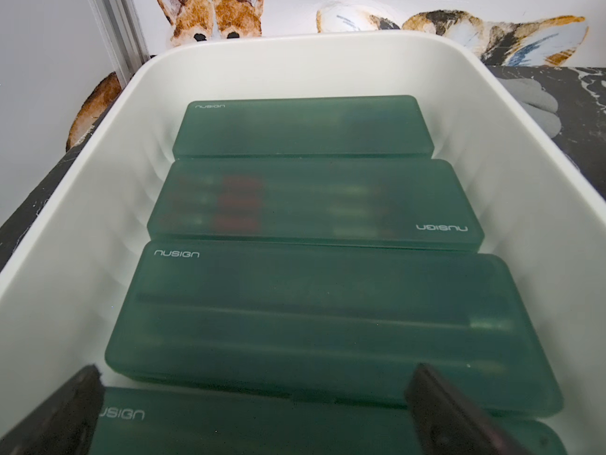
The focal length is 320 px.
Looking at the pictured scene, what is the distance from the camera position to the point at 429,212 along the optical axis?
198 mm

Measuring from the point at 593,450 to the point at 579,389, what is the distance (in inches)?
0.74

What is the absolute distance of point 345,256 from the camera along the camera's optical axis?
0.178 metres

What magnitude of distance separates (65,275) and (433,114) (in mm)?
266

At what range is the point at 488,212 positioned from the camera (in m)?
0.196

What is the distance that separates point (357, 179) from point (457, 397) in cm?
14.5

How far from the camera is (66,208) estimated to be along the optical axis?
144 mm

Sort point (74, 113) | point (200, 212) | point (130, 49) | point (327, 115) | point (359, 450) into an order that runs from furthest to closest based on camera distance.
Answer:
point (130, 49) → point (74, 113) → point (327, 115) → point (200, 212) → point (359, 450)

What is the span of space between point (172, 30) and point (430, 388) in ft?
1.546

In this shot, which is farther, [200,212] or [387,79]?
[387,79]

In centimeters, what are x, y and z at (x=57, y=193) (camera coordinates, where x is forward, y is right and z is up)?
(14.3, -12.5, 1.6)

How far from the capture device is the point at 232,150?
0.743 feet

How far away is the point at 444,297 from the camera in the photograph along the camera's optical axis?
0.168 metres

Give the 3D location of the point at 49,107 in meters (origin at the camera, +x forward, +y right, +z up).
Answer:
(0.307, -0.283, 0.125)

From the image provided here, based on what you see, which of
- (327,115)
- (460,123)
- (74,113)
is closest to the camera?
(460,123)

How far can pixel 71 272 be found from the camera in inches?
5.85

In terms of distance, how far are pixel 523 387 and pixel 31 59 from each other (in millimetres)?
454

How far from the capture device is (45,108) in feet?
0.991

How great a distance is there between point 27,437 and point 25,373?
0.084 metres

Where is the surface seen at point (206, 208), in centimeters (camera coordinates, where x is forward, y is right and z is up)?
(19.3, -6.2, 1.2)

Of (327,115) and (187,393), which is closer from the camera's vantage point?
(187,393)

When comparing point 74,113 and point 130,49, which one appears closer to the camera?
point 74,113

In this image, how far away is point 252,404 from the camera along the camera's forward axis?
0.138 meters
